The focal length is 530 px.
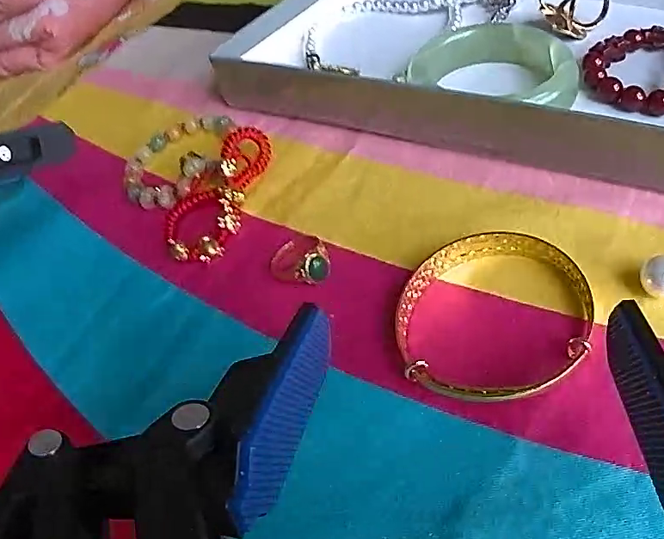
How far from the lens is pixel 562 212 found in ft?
0.57

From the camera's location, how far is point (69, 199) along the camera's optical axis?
10.50 inches

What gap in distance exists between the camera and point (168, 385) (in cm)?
17.5

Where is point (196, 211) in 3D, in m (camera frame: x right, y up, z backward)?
(-0.060, 0.023, -0.226)

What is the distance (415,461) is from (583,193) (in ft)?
0.37

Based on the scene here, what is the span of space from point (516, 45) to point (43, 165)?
0.741 feet

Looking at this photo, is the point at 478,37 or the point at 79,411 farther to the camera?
the point at 478,37

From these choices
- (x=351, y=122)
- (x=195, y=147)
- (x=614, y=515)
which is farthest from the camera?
(x=195, y=147)

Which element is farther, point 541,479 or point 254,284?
point 254,284

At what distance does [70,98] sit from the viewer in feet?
1.19

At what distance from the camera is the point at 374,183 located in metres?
0.21

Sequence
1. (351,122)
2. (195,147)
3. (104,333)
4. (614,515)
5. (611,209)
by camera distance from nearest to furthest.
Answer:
(614,515)
(611,209)
(104,333)
(351,122)
(195,147)

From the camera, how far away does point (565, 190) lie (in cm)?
17.9

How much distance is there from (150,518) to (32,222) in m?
0.25

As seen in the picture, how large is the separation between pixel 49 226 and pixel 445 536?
0.791 feet

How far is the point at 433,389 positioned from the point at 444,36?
0.556 feet

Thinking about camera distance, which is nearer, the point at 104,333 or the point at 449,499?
the point at 449,499

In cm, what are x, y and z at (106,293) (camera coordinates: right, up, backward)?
(-9.7, -1.3, -21.3)

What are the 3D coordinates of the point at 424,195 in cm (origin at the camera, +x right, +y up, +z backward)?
(3.5, 2.8, -19.7)

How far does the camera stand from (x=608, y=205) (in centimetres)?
16.9

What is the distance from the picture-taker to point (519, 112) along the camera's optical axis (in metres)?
0.17

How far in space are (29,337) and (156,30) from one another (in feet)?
0.97

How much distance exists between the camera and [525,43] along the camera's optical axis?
0.720 ft
